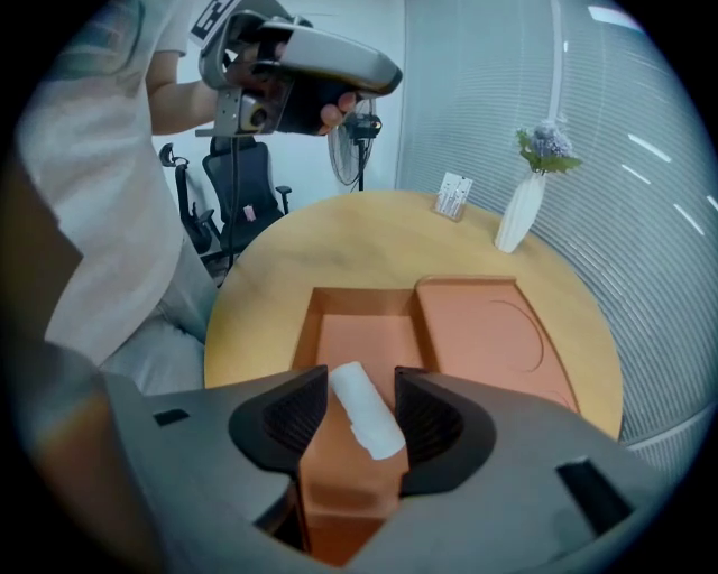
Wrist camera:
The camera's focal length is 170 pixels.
Question: What's the depth of the box near (305, 331) in this frame? (in millimeters) Roughly is fine. If something is missing from the image, reply "unknown".
Answer: 159

Question: How much distance lies between point (493, 336) and point (244, 184), point to point? (in millimeters) Roughly is fine.
Answer: 1735

Question: What distance separates the white roll from the camera? (in millimeters) Roughly is fine. If something is missing from the image, reply "unknown".
Answer: 121

Question: If I'm looking through this camera, how far away is point (401, 256)? (in millimeters) Roughly is fine.
Answer: 336

